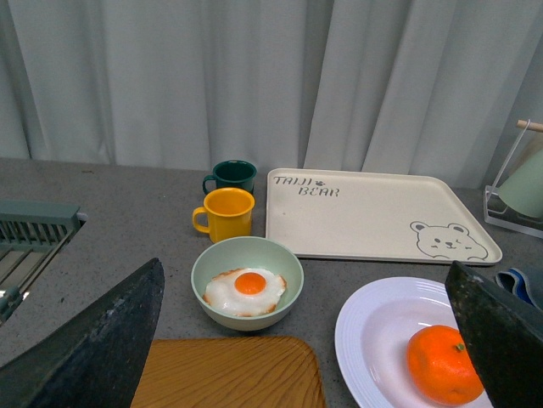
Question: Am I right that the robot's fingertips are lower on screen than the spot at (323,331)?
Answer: no

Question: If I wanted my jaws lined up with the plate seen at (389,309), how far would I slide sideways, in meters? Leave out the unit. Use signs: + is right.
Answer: +0.14

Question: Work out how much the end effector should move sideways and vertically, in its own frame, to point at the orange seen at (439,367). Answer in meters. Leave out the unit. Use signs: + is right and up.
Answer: (+0.15, -0.22)

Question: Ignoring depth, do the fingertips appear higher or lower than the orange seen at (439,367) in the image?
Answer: higher

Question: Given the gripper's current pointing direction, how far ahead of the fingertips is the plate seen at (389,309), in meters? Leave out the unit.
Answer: 0.22

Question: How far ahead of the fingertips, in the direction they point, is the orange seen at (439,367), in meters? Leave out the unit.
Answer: 0.12

